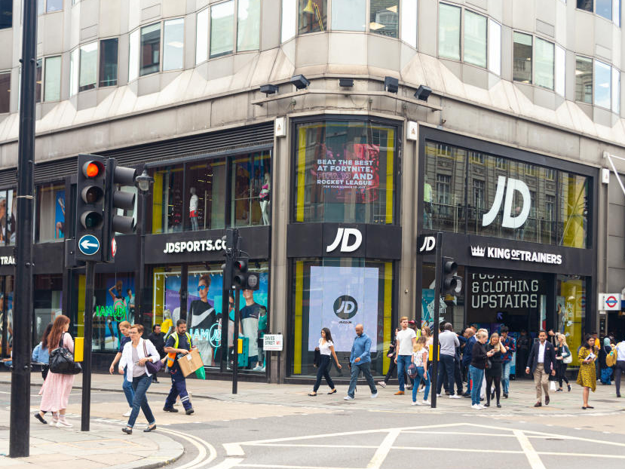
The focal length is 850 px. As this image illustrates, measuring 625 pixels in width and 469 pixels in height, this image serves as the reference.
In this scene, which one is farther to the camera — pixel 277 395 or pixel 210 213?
pixel 210 213

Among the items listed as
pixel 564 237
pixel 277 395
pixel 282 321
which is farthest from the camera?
pixel 564 237

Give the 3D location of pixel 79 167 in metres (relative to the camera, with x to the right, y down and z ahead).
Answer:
(-3.15, -0.90, 11.55)

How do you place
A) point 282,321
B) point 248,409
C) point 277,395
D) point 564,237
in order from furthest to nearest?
point 564,237
point 282,321
point 277,395
point 248,409

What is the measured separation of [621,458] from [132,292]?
829 inches

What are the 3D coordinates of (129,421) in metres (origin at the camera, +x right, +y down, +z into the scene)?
(-2.72, 2.78, 12.61)

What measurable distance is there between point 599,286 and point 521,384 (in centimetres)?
656

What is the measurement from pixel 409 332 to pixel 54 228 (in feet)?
58.8

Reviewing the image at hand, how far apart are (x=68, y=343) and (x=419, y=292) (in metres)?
13.1

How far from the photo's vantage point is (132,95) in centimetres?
2979

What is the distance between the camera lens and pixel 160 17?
2910cm

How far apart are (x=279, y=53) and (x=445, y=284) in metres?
10.6

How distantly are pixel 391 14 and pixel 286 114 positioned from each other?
168 inches

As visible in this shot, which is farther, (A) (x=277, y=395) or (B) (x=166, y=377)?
(B) (x=166, y=377)

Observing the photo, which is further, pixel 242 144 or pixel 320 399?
pixel 242 144

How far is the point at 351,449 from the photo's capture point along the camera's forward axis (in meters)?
11.6

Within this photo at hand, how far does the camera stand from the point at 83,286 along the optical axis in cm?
3229

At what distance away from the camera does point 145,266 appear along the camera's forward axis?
28978 millimetres

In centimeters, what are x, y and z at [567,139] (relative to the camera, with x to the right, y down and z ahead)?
(917, -343, 3028)

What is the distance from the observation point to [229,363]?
2587 cm

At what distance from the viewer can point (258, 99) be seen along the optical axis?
25366 mm

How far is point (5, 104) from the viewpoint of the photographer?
35690mm

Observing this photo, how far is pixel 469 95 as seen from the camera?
2680 cm
